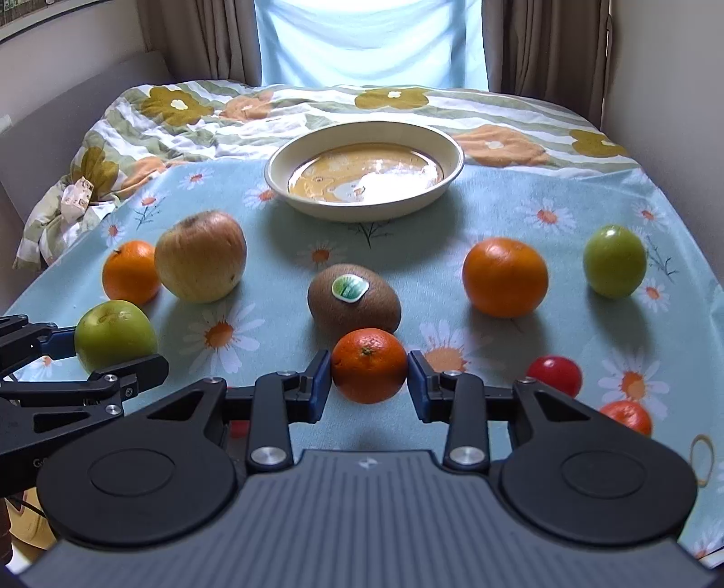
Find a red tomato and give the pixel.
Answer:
(554, 374)

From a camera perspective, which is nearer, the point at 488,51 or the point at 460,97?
the point at 460,97

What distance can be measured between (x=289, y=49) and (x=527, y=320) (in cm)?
174.9

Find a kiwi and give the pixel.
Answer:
(354, 304)

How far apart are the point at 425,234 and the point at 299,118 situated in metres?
0.900

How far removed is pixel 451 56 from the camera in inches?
51.49

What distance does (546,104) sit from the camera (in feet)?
3.580

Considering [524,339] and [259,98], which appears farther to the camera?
[259,98]

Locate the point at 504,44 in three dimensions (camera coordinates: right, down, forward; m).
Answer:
(0.598, -1.010, 1.112)

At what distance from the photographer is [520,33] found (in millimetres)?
1029

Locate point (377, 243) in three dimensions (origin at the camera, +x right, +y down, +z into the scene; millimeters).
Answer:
(9, -29, 277)

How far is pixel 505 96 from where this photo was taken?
1.081 m

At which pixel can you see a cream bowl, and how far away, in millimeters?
[362,211], 263 millimeters

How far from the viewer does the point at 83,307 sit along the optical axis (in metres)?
0.251

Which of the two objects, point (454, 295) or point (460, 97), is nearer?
point (454, 295)

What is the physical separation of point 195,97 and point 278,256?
1.376m

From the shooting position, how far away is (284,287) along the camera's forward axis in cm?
25.1

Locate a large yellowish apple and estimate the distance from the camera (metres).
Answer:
(200,256), 0.208 metres

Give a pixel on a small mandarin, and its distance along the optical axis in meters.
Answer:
[369, 365], 0.122 meters

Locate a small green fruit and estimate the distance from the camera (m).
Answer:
(614,261), 0.191 m

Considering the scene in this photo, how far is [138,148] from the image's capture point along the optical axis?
91.5 cm

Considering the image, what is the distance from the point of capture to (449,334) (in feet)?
0.689

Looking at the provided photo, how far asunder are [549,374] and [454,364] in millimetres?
58
